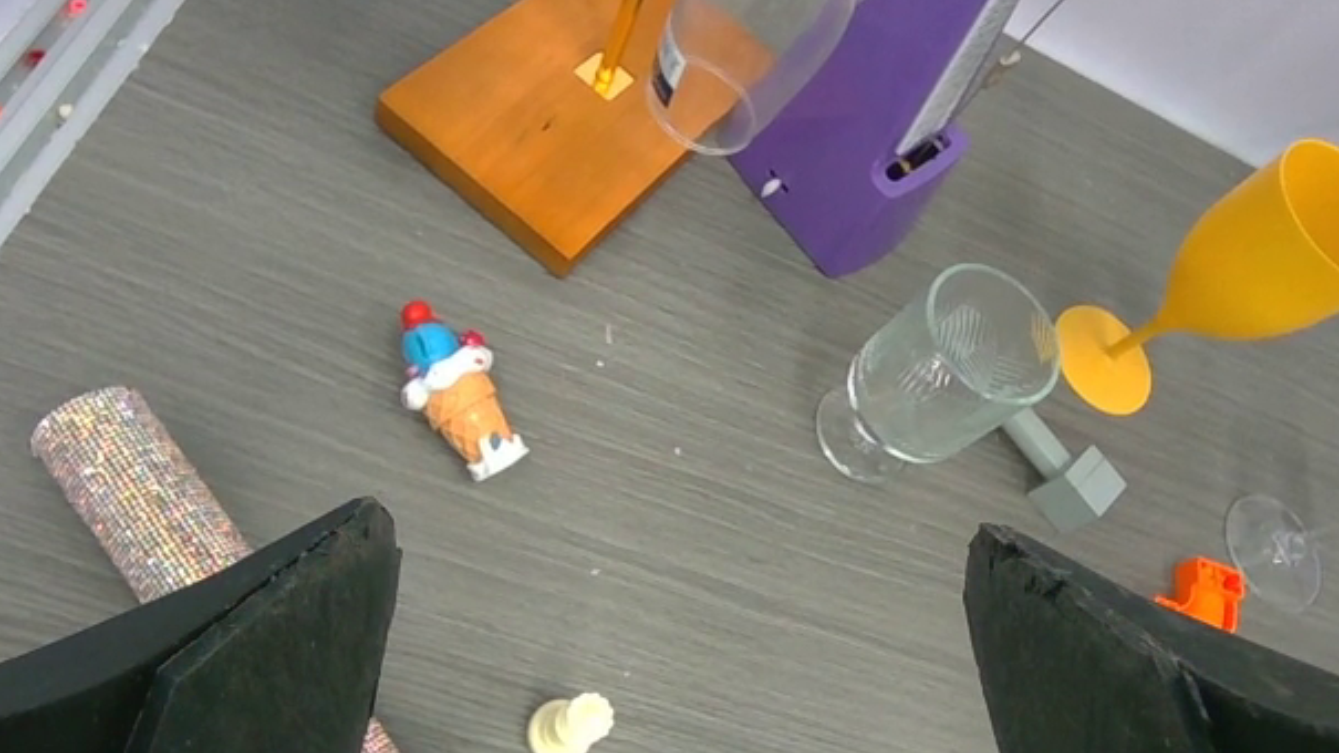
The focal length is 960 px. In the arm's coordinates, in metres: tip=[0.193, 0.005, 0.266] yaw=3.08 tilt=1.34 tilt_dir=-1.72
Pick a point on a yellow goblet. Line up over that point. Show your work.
Yellow goblet: pixel (1295, 249)
Where the gripper would land: (452, 742)
Offset right in the picture ~ 0.336 m
Offset up in the picture ~ 0.212 m
Picture right, in the arm's axes = (cos(yaw), sin(yaw)) = (cos(3.08), sin(3.08)) = (-0.998, 0.062)
Picture up, in the arm's axes = (-sin(yaw), cos(yaw)) = (-0.062, -0.998)
Move = offset right * picture right + offset up * picture up = 0.336 * (-0.998, 0.062) + 0.212 * (-0.062, -0.998) = (-0.348, -0.191) m
New position = tip + move = (0.193, 0.005) + (-0.348, -0.191) = (-0.155, -0.186) m
Distance to move = sqrt((-0.348)**2 + (-0.191)**2) = 0.397 m
Lined up already (within 0.02 m)? 0.397 >= 0.02, so no
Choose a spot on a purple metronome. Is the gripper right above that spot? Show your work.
Purple metronome: pixel (846, 162)
Where the gripper would land: (452, 742)
Offset right in the picture ~ 0.160 m
Offset up in the picture ~ 0.285 m
Picture right, in the arm's axes = (cos(yaw), sin(yaw)) = (cos(3.08), sin(3.08)) = (-0.998, 0.062)
Picture up, in the arm's axes = (-sin(yaw), cos(yaw)) = (-0.062, -0.998)
Move = offset right * picture right + offset up * picture up = 0.160 * (-0.998, 0.062) + 0.285 * (-0.062, -0.998) = (-0.177, -0.275) m
New position = tip + move = (0.193, 0.005) + (-0.177, -0.275) = (0.016, -0.270) m
Distance to move = sqrt((-0.177)**2 + (-0.275)**2) = 0.327 m
Lined up (within 0.02 m)? 0.327 >= 0.02, so no
